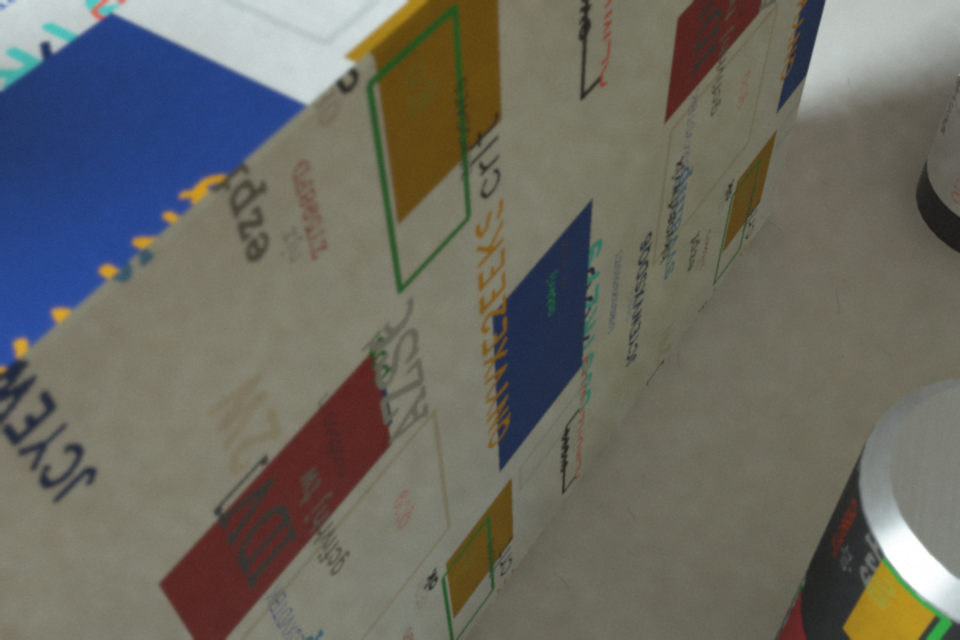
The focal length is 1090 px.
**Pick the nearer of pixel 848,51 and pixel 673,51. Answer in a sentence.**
Pixel 673,51 is nearer the lens.

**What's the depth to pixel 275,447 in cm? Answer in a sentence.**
The camera is 17.0 cm from pixel 275,447.

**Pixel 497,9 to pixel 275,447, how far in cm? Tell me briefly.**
About 7.6 cm.

